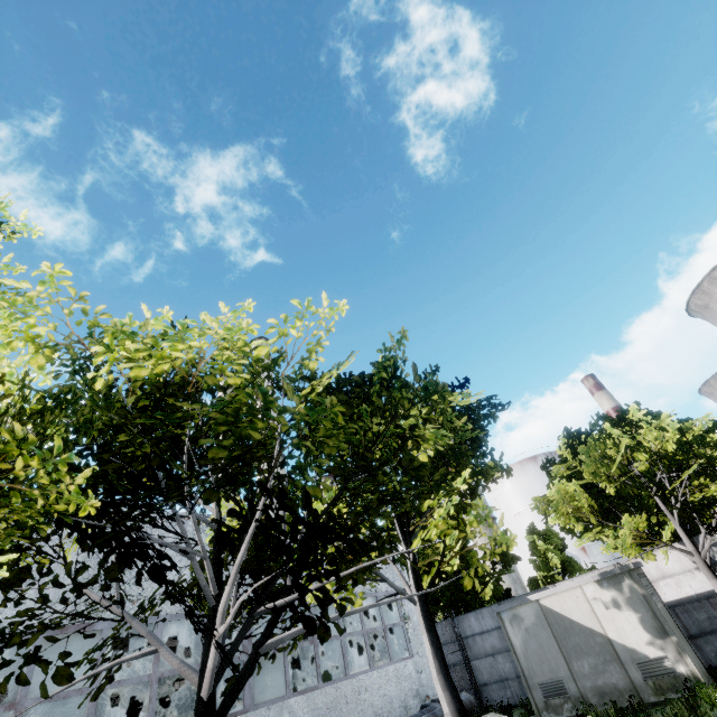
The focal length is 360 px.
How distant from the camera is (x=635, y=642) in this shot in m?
11.7

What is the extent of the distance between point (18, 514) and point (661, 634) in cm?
1679

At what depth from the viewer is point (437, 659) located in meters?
7.94

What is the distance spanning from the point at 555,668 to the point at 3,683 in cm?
1572

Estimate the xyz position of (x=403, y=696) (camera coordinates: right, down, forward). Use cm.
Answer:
(174, 1293, 1373)

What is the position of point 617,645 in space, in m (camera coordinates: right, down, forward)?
(8.64, 9.57, 11.95)

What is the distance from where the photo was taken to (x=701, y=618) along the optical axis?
13.4 metres

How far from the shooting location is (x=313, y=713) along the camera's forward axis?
11062 mm

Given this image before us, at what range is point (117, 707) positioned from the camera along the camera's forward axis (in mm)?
15039

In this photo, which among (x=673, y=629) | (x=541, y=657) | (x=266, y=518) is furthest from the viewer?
(x=541, y=657)

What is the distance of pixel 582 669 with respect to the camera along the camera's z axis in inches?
485

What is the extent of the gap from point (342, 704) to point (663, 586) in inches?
519

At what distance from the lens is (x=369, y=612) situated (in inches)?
722

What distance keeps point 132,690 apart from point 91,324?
29.5m

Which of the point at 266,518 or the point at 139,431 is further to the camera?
the point at 266,518

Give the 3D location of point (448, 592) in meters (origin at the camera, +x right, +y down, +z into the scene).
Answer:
(5.57, 14.44, 22.16)

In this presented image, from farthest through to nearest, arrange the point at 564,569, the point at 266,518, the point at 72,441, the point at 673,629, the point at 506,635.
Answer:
the point at 564,569 > the point at 506,635 > the point at 673,629 > the point at 266,518 > the point at 72,441

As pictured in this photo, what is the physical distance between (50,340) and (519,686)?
2208 centimetres

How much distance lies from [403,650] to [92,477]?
1790 cm

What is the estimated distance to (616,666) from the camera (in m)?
11.8

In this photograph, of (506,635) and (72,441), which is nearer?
(72,441)

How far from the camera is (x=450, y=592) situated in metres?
21.4

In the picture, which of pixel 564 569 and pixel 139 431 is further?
pixel 564 569
